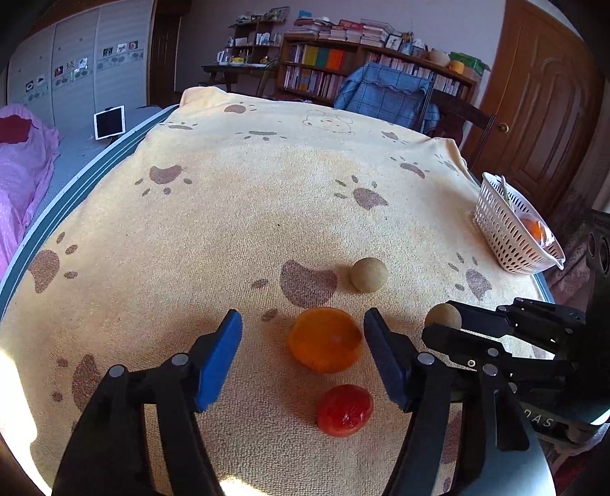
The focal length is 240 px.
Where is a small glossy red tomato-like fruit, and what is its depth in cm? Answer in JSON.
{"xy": [345, 410], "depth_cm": 9.0}
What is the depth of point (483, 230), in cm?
26.0
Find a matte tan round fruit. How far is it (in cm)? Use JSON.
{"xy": [369, 274], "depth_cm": 16.2}
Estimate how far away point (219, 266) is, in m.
0.162
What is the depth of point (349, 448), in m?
0.094
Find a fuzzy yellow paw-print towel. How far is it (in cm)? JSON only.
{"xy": [267, 198], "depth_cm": 22.3}
